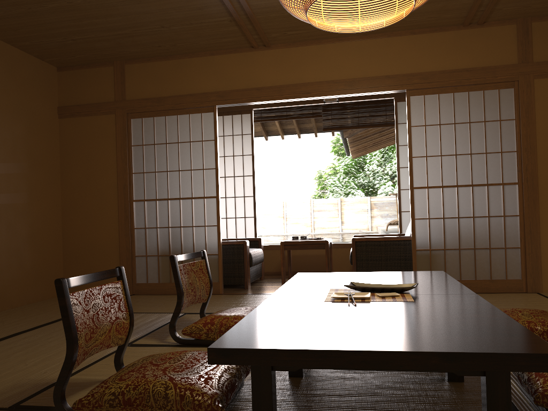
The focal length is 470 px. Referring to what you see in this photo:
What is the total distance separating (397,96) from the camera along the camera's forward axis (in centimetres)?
615

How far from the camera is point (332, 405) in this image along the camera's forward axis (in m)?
1.86

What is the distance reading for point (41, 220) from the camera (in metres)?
4.88

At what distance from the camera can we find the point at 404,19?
426cm

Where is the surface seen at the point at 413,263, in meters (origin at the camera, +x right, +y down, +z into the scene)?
(1.33, 0.46, 4.51)

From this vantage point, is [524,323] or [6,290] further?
[6,290]

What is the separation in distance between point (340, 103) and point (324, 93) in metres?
1.78

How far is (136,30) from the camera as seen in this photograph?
169 inches

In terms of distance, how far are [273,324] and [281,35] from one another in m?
3.49

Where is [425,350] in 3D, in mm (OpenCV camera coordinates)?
(425, 382, 1335)

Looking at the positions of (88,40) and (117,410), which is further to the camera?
(88,40)

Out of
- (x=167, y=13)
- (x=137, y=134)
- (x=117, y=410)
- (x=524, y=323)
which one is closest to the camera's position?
(x=117, y=410)

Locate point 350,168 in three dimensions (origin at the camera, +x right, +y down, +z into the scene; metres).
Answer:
(2.74, -1.65, 16.92)

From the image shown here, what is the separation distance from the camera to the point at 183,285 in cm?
295

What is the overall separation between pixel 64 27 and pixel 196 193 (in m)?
5.35

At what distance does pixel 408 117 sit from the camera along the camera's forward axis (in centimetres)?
453

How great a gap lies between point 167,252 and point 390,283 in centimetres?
594

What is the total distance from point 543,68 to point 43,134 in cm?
492

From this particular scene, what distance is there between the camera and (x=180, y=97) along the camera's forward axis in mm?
4933

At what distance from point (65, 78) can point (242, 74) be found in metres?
2.01

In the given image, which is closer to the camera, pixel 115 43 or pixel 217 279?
pixel 115 43

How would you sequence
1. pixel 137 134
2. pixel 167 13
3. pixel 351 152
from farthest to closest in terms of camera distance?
1. pixel 351 152
2. pixel 137 134
3. pixel 167 13

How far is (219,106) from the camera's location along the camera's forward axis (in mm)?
4915
